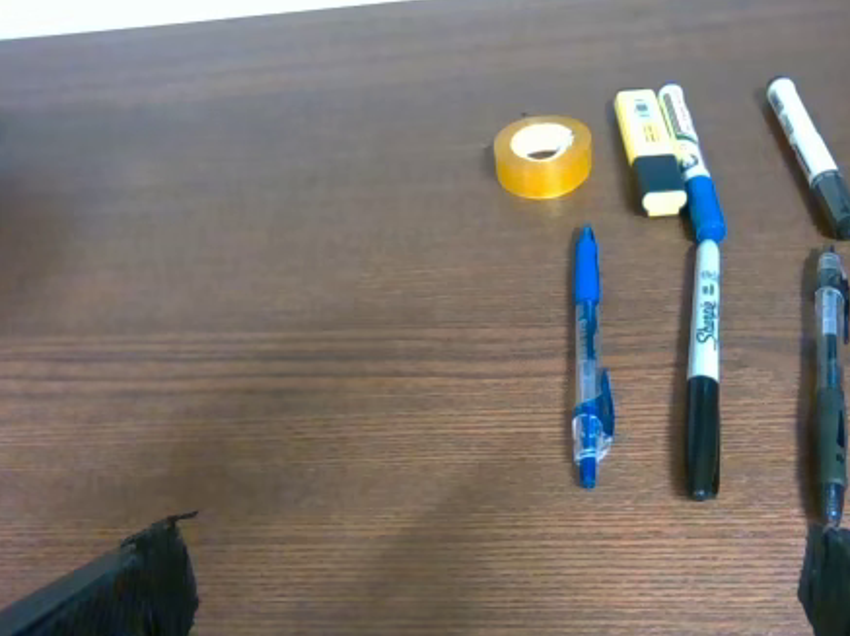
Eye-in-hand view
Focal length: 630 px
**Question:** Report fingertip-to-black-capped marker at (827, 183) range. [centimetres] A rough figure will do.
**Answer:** About 30cm

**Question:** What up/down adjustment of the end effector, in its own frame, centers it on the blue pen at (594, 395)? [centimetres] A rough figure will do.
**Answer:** 6cm down

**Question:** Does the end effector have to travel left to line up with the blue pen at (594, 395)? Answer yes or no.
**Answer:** No

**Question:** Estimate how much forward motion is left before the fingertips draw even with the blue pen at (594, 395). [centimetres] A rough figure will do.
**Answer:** About 15cm

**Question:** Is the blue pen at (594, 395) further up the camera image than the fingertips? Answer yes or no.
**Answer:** Yes

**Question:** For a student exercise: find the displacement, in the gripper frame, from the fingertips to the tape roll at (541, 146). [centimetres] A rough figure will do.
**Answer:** 2cm to the right; 2cm up; 29cm forward

